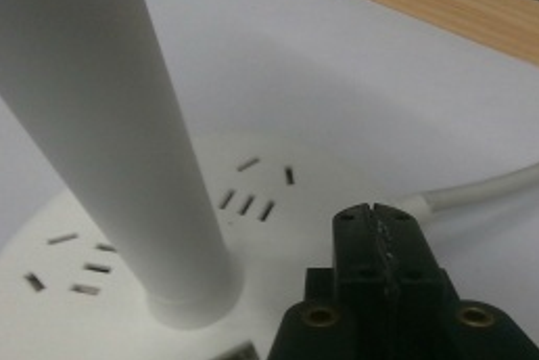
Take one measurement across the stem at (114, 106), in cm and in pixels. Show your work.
True size: about 2.2 cm
Opposite edges: (47, 156), (167, 68)
Size in the image = sqrt((167 - 47)^2 + (156 - 68)^2) = 149 px
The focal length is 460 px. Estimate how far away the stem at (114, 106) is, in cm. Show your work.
Depth = focal length * true size / size in the image = 460 * 2.2 / 149 = 6.8 cm
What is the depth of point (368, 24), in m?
0.243
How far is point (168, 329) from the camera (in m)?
0.108
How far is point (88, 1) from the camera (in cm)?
5.3
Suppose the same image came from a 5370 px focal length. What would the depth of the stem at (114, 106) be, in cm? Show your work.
Depth = focal length * true size / size in the image = 5370 * 2.2 / 149 = 79.3 cm
